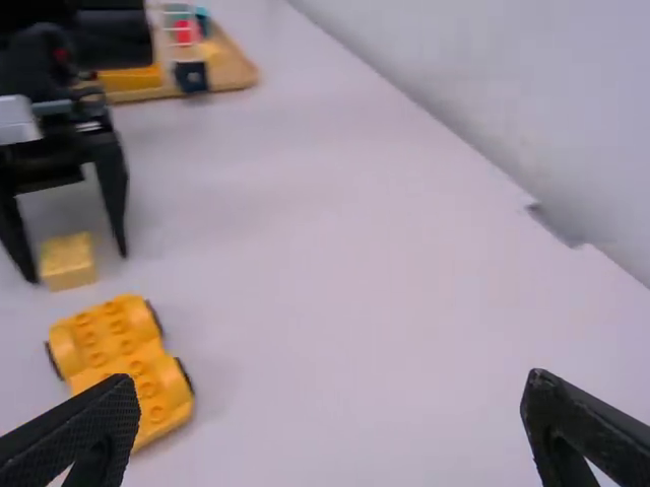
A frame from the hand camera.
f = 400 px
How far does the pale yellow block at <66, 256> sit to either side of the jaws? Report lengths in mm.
Best guess: 185 millimetres to the left.
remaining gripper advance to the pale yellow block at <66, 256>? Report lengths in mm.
That'd be 177 millimetres.
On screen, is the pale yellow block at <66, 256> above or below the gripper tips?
In the picture, the pale yellow block at <66, 256> is above the gripper tips.
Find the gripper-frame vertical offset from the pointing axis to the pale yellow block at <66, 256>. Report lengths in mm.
Move 54 millimetres down.
